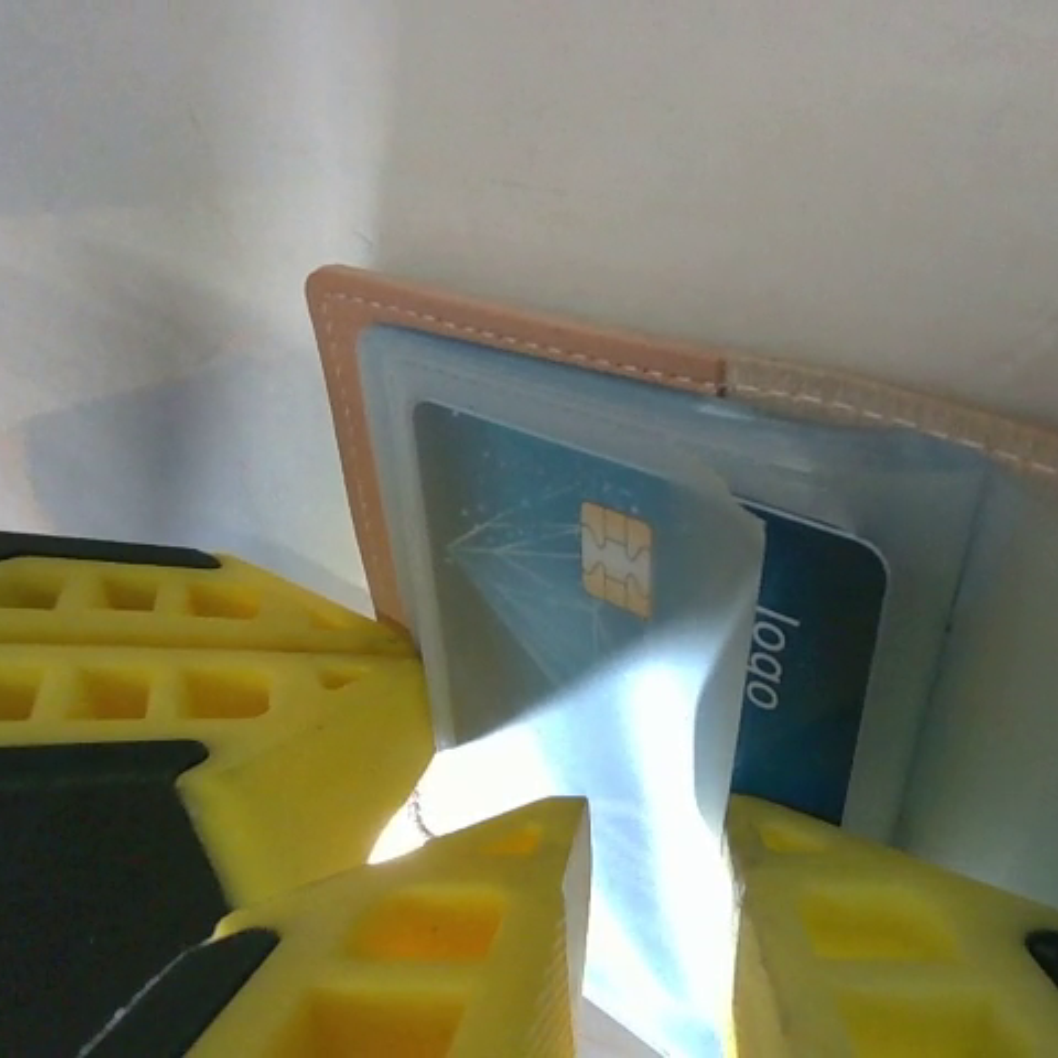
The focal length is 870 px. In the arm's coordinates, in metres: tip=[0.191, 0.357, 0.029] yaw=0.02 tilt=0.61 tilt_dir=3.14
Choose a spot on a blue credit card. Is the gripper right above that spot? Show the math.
Blue credit card: pixel (823, 578)
Going straight down, the gripper lands at: (676, 812)
Gap right in the picture ≈ 0.014 m
Gap up in the picture ≈ 0.035 m
Picture right, in the arm's axes = (cos(yaw), sin(yaw)) = (cos(0.02), sin(0.02)) = (1.000, 0.020)
Picture up, in the arm's axes = (-sin(yaw), cos(yaw)) = (-0.020, 1.000)
Move = gap right × picture right + gap up × picture up = 0.014 × (1.000, 0.020) + 0.035 × (-0.020, 1.000) = (0.013, 0.035) m
Goal = tip + move = (0.191, 0.357) + (0.013, 0.035) = (0.204, 0.392) m
Length of the move = √(0.013² + 0.035²) = 0.037 m
Lined up (within 0.02 m)? 0.037 ≥ 0.02, so no
